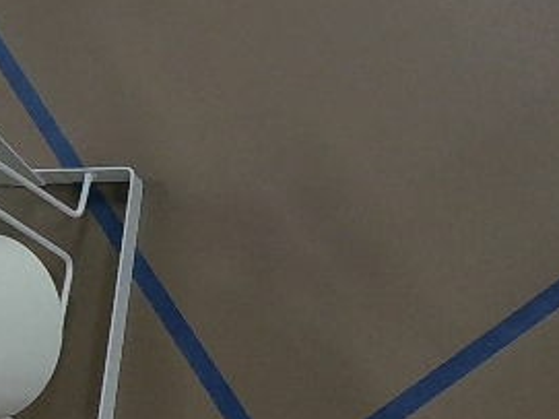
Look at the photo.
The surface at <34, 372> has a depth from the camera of 358 millimeters.
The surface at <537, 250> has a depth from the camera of 429 millimeters.
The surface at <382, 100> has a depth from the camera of 477 millimeters.
